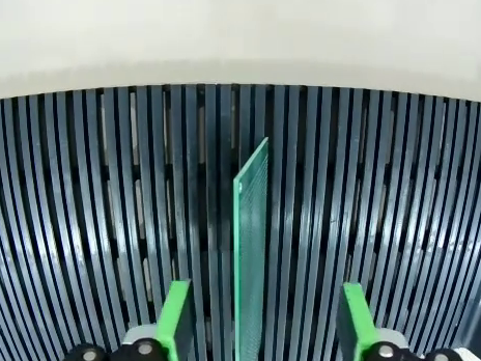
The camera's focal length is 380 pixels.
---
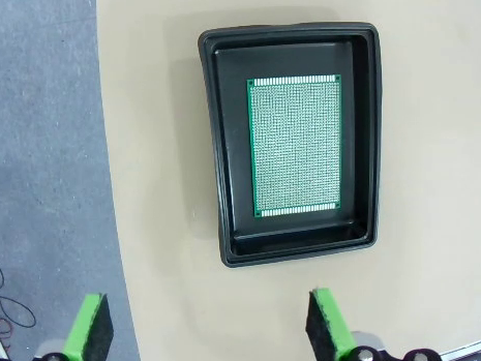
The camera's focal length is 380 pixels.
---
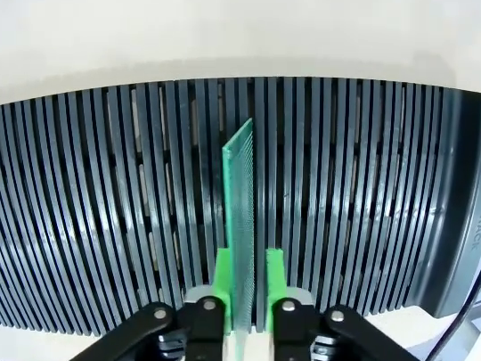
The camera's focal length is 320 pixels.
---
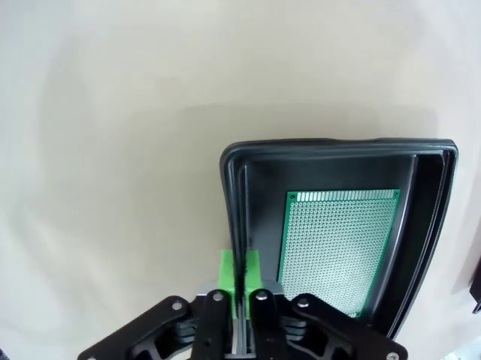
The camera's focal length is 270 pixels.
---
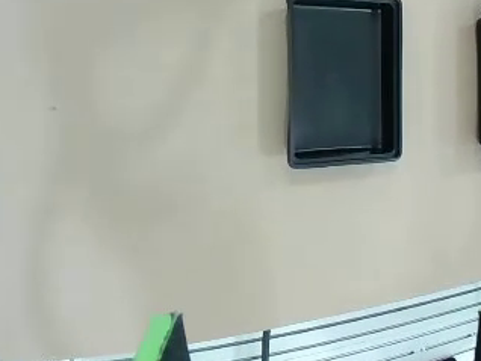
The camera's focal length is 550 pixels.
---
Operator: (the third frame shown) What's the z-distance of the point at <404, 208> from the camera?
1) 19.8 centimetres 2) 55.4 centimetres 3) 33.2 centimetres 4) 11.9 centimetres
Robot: 1
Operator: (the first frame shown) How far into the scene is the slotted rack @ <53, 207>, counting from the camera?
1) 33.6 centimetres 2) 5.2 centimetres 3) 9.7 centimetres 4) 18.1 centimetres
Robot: 4
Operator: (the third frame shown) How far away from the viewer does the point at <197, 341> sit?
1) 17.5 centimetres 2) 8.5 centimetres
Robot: 2
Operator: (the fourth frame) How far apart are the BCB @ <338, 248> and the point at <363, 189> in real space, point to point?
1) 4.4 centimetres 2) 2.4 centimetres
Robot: 1
